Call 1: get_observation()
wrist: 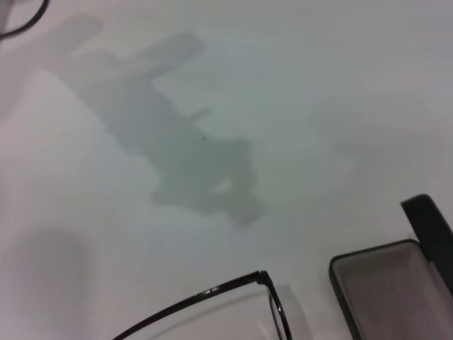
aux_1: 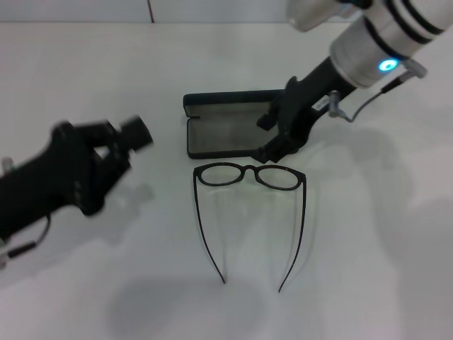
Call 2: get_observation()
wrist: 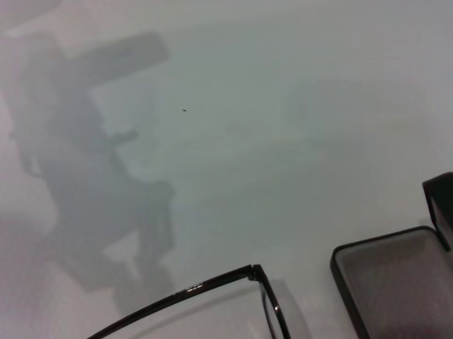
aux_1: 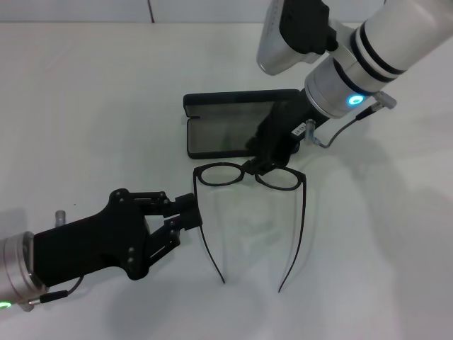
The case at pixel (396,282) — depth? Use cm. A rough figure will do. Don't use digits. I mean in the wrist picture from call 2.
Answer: twenty-four centimetres
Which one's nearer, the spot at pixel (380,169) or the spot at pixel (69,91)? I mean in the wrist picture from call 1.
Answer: the spot at pixel (380,169)
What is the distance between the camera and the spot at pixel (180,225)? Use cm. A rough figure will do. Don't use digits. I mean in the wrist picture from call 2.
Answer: twenty-seven centimetres
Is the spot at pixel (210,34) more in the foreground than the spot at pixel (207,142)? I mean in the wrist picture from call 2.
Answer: no
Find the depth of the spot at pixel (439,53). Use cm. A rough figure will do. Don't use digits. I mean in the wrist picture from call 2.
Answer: thirty-five centimetres
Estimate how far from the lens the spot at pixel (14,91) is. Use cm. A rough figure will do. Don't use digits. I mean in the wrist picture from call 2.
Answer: thirty-four centimetres
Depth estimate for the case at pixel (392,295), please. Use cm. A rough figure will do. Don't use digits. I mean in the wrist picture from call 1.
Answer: twenty-eight centimetres
